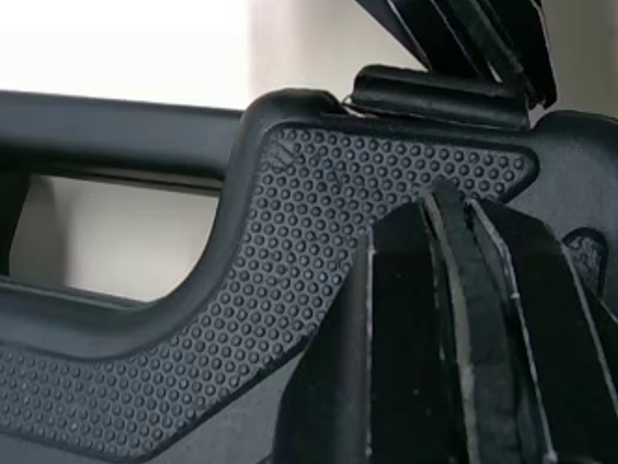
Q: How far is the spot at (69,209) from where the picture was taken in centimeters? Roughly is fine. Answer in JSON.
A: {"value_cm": 18}
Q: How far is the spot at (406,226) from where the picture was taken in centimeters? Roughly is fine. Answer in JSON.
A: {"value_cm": 9}
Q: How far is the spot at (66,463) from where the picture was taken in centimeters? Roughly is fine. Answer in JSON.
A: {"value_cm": 11}
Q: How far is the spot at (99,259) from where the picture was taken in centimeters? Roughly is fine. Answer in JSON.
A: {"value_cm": 17}
